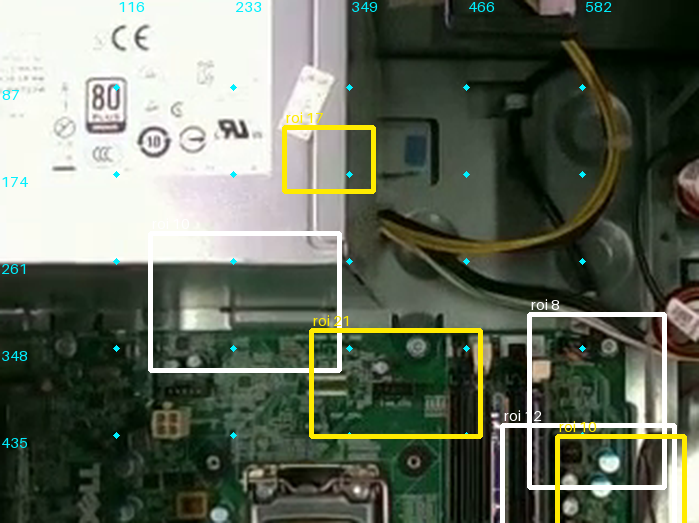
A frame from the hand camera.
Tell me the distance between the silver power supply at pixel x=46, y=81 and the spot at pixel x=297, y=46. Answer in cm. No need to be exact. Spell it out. Five centimetres.
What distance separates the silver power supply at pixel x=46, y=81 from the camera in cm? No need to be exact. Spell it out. Twenty centimetres.
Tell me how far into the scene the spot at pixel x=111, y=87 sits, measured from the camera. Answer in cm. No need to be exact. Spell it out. Twenty centimetres.
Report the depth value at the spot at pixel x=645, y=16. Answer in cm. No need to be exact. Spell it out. Twenty-seven centimetres.
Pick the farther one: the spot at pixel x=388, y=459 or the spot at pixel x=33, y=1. The spot at pixel x=388, y=459.
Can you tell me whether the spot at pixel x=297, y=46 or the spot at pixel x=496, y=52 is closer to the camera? The spot at pixel x=297, y=46.
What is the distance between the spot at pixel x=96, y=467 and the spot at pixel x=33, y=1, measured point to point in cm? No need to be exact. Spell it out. Nineteen centimetres.
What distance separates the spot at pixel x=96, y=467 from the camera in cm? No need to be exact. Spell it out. Thirty-three centimetres.
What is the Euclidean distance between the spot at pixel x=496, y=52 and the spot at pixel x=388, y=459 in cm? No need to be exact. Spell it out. Sixteen centimetres.
